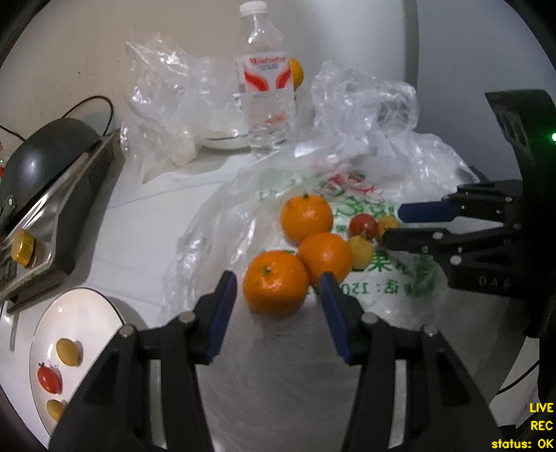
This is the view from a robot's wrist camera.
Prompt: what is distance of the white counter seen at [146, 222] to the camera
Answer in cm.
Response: 23.1cm.

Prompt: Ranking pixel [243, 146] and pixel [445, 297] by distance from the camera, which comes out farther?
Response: Pixel [243, 146].

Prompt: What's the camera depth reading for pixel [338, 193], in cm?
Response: 20.3cm.

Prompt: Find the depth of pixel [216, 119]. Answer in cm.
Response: 26.9cm.

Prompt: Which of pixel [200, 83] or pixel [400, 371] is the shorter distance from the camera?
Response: Pixel [400, 371].

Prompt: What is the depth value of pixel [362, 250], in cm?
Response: 15.2cm.

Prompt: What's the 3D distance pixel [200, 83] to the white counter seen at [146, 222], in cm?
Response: 18.3cm.

